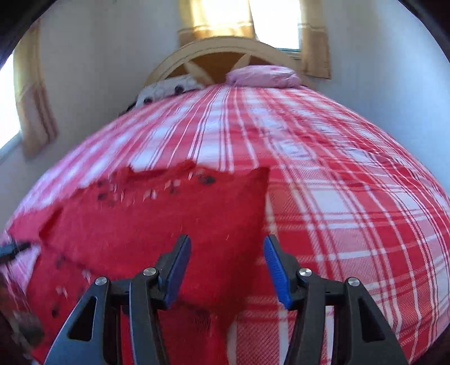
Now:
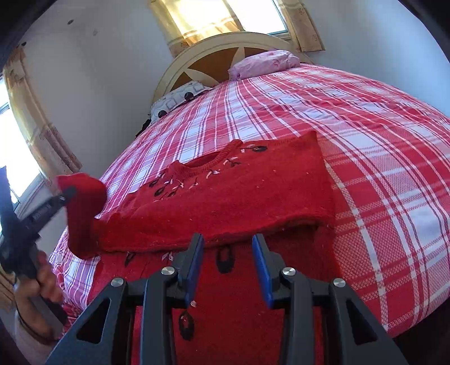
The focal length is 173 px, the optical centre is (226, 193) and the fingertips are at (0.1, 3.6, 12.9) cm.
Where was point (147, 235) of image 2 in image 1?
[78, 243]
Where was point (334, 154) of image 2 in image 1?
[288, 214]
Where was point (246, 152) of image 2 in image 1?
[192, 179]
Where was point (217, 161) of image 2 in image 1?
[162, 180]
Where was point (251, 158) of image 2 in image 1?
[192, 188]
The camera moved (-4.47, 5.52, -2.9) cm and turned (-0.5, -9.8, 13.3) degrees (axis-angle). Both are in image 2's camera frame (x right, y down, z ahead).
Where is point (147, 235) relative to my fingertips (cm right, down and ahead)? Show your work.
Same point in image 1: (78, 243)
Lens distortion: too large to triangulate
Estimated depth ≈ 23.6 cm
Right of the camera ≈ -11.9 cm
Down from the camera ≈ 6.4 cm
From the fingertips = (right, down, depth) - fingertips = (-11.9, 6.4, 23.6) - (0.1, 3.6, 12.9) = (-12.0, 2.8, 10.7) cm
Would the fingertips close on that exact spot? no
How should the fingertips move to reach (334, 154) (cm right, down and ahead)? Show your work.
Same point in image 1: (288, 214)
Lens distortion: too large to triangulate
Estimated depth ≈ 20.4 cm
Right of the camera ≈ 15.1 cm
Down from the camera ≈ -5.4 cm
From the fingertips = (right, down, depth) - fingertips = (15.1, -5.4, 20.4) - (0.1, 3.6, 12.9) = (15.0, -9.0, 7.5) cm
Would the fingertips close on that exact spot? no
